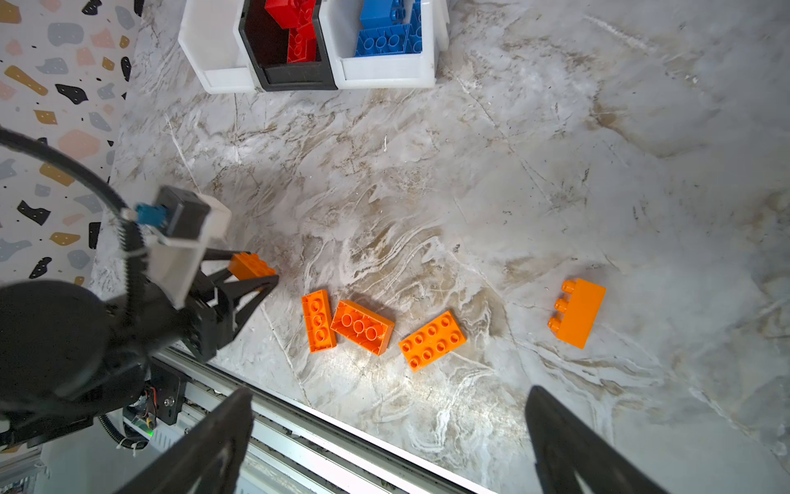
Between saying the small orange plastic brick located at (580, 304) is on the photo's right and saying it is on the photo's left, which is the mistake, the second or the first? the second
If the image were mirrored left to right before planning, on which side, left or right, would the small orange plastic brick located at (580, 304) appear? left
